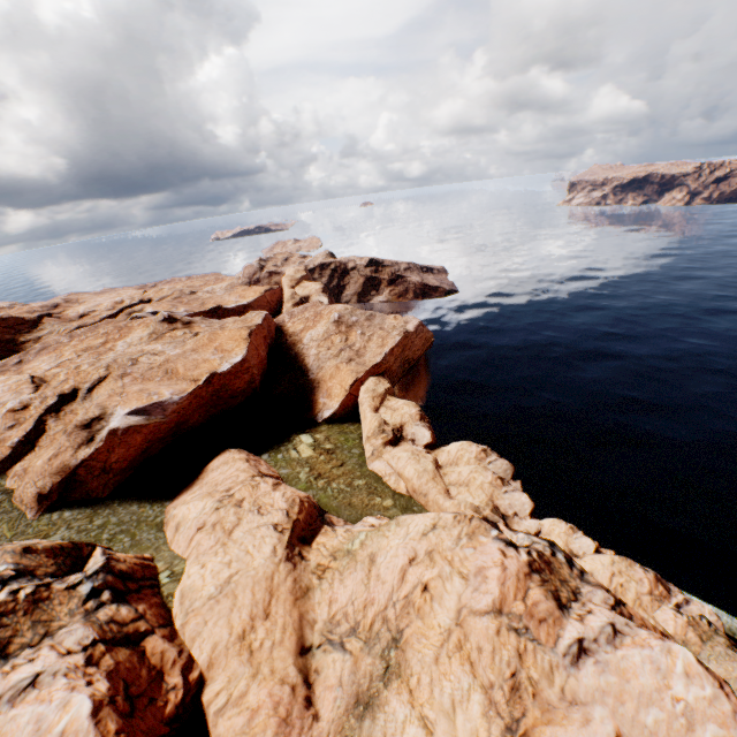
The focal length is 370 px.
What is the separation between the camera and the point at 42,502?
29125 mm

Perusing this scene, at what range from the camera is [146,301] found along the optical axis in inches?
2965

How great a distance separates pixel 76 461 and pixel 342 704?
2766cm

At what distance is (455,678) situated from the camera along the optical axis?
17.1 metres

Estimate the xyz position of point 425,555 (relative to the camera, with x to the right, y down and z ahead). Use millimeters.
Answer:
(3203, 10513, 20703)

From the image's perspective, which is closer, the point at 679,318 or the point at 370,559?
the point at 370,559

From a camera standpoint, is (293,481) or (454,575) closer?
(454,575)

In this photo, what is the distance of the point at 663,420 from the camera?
41.6m

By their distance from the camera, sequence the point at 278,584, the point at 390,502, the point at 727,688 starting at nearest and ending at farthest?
the point at 727,688 → the point at 278,584 → the point at 390,502

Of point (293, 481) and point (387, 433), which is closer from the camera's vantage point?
point (293, 481)

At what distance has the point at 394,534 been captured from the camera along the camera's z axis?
23.1 metres

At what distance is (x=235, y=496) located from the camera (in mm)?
28266

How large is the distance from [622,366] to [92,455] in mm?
63117

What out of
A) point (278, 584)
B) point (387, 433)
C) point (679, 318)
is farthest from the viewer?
point (679, 318)

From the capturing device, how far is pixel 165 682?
17188mm

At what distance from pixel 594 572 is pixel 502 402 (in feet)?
85.5

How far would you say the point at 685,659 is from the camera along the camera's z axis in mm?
16438

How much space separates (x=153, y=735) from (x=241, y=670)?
3897 millimetres

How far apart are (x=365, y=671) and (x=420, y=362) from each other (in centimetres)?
4573

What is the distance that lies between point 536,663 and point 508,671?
1.35 m

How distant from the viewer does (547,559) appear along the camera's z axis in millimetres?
20703

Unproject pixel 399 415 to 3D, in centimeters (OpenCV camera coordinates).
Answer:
(350, 535, 4228)

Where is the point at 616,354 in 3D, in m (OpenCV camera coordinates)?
(37.21, -2.16, 55.25)
